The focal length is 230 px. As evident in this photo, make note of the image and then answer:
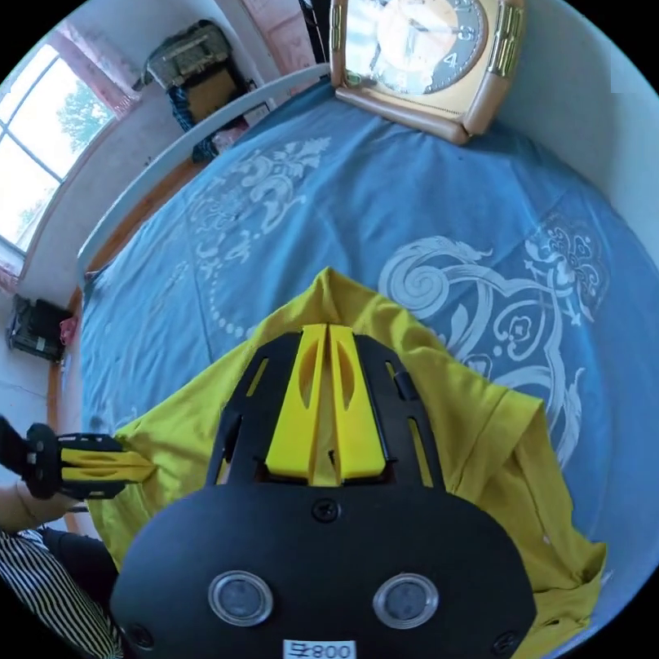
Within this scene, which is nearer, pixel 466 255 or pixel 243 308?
pixel 466 255

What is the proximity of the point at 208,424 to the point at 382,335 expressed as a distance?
0.641 feet

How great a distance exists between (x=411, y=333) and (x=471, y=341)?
0.190 feet

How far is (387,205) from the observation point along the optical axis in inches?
10.09

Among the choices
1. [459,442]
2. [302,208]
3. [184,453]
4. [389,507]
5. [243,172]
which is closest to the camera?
[389,507]

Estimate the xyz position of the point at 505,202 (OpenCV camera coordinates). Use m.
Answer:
(0.218, -0.158, 0.207)

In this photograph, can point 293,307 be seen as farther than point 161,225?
No

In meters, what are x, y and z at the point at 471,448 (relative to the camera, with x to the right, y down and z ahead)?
(0.110, 0.091, 0.142)

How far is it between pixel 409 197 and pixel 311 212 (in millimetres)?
132

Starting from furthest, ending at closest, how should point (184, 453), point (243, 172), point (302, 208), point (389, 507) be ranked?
point (243, 172) → point (302, 208) → point (184, 453) → point (389, 507)

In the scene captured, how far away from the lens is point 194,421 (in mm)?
211

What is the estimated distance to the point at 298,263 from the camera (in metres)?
0.267

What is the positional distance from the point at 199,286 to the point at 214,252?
6.2cm

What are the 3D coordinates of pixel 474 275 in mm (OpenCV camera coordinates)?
(145, -55, 199)

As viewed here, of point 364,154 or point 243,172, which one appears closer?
point 364,154

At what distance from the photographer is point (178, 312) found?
0.311 m

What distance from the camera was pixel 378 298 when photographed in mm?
216

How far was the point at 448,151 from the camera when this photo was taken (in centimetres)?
25.8

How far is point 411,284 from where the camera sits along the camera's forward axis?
8.55 inches

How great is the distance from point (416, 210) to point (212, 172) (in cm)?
50.1

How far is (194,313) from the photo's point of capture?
29.8cm

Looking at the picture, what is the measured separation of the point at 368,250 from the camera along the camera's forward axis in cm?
24.4

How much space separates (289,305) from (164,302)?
26.8 cm
